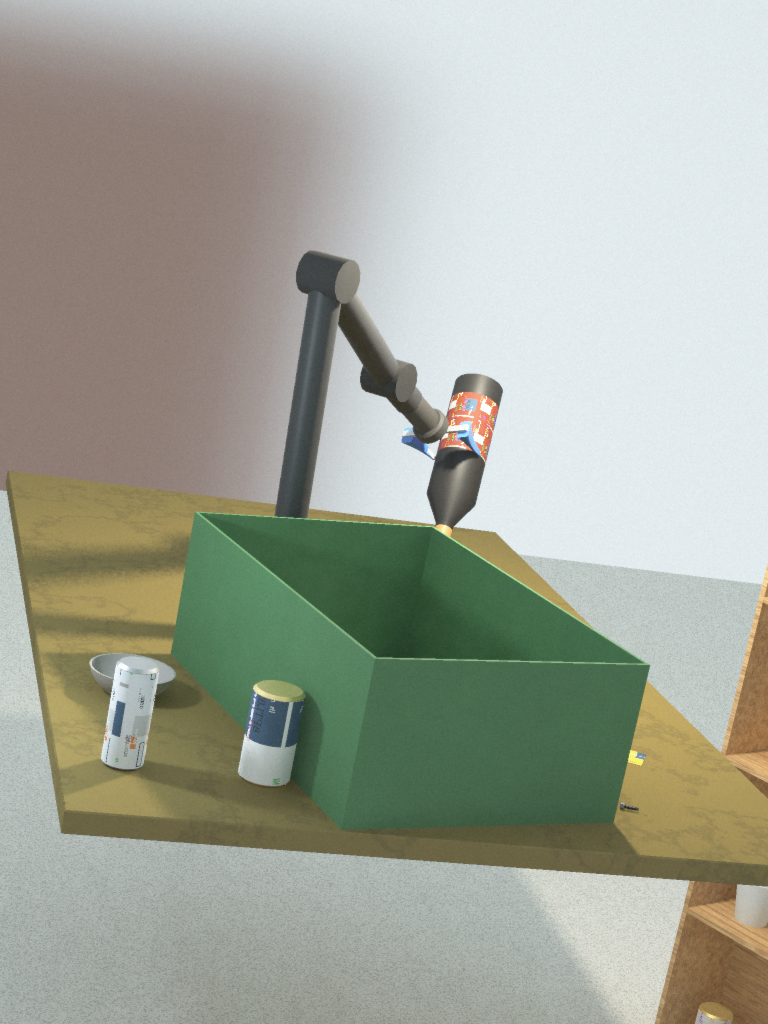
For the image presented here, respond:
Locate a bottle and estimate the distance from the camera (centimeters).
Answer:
(457,456), 324.0 centimeters

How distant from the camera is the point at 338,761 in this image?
2275 millimetres

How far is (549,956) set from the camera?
13.017 ft

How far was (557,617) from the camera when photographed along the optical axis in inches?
101.66

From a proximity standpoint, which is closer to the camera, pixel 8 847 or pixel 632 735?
pixel 632 735

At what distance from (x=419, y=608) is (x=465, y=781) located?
0.631 metres

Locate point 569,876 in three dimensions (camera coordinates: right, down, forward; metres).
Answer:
(0.435, 0.855, 4.396)

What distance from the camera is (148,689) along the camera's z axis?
2.284m

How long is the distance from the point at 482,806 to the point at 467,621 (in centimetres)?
49.4

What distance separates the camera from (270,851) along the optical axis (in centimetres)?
421.6

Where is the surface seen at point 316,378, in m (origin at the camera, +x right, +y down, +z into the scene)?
(-0.101, -0.199, 2.793)

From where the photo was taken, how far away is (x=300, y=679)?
238.0 centimetres

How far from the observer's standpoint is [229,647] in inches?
101.62

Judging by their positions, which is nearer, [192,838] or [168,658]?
[192,838]

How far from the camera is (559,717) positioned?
7.731ft

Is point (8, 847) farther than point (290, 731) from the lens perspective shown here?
Yes

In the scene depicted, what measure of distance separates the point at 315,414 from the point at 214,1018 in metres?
1.277

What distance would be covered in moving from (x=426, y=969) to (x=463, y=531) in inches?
35.21
